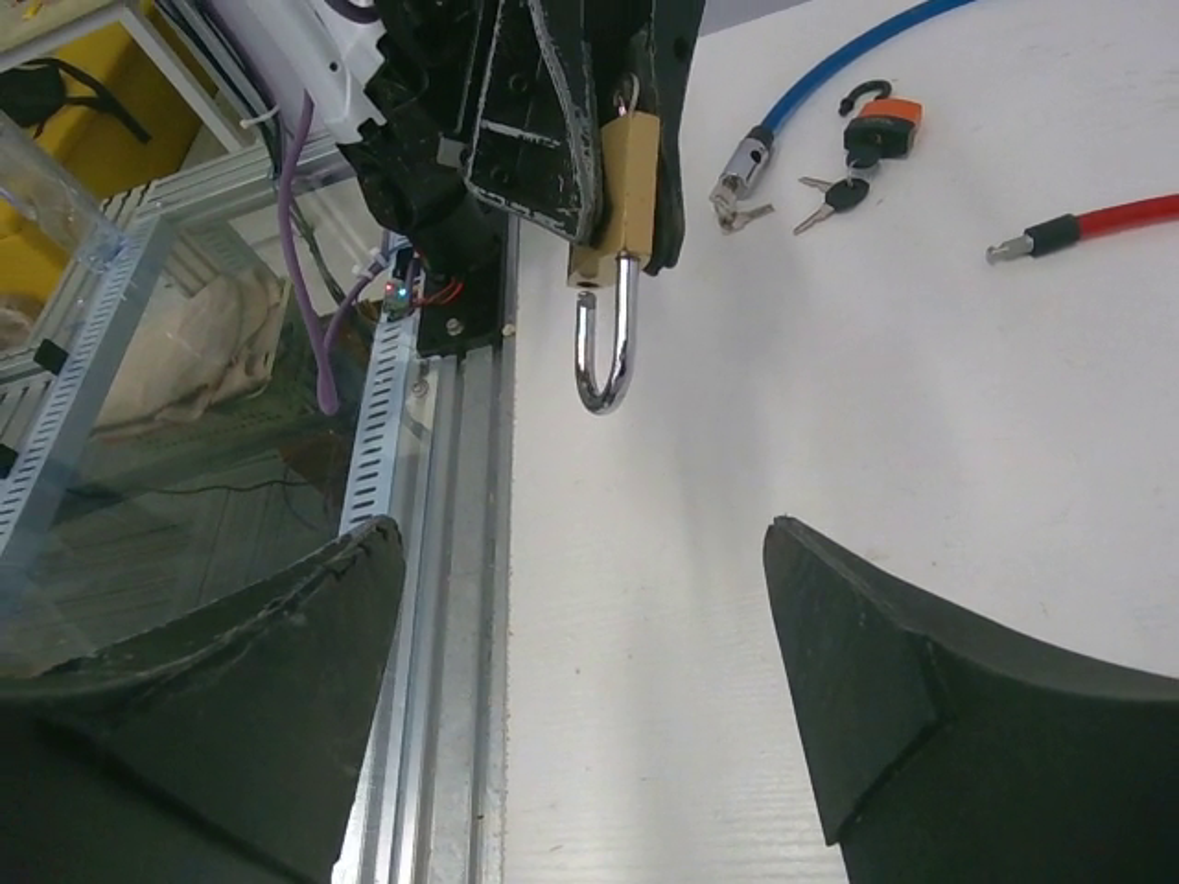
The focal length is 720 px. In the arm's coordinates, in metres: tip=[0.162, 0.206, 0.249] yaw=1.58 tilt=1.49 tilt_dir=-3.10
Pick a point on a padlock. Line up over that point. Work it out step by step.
Padlock: pixel (629, 137)
Going straight down, the gripper lands at: (741, 755)
Error right in the image ≈ 0.016 m (measured in the arm's xy plane; from this camera angle, the point appears left of the landing spot)
Error up in the image ≈ 0.113 m
Image right, in the arm's axes = (cos(yaw), sin(yaw)) = (cos(1.58), sin(1.58)) = (-0.009, 1.000)
Image up, in the arm's axes = (-sin(yaw), cos(yaw)) = (-1.000, -0.009)
Move = error right × image right + error up × image up = 0.016 × (-0.009, 1.000) + 0.113 × (-1.000, -0.009) = (-0.113, 0.015) m
Goal = tip + move = (0.162, 0.206) + (-0.113, 0.015) = (0.049, 0.221) m
Distance to move = √((-0.113)² + 0.015²) = 0.114 m
Lined up to begin with (within 0.02 m)? 0.114 ≥ 0.02, so no
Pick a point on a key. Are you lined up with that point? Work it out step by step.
Key: pixel (844, 194)
Going straight down, the gripper lands at: (741, 755)
Error right in the image ≈ 0.112 m
Error up in the image ≈ 0.357 m
Image right, in the arm's axes = (cos(yaw), sin(yaw)) = (cos(1.58), sin(1.58)) = (-0.009, 1.000)
Image up, in the arm's axes = (-sin(yaw), cos(yaw)) = (-1.000, -0.009)
Move = error right × image right + error up × image up = 0.112 × (-0.009, 1.000) + 0.357 × (-1.000, -0.009) = (-0.358, 0.109) m
Goal = tip + move = (0.162, 0.206) + (-0.358, 0.109) = (-0.196, 0.315) m
Distance to move = √((-0.358)² + 0.109²) = 0.374 m
Lined up (within 0.02 m)? 0.374 ≥ 0.02, so no
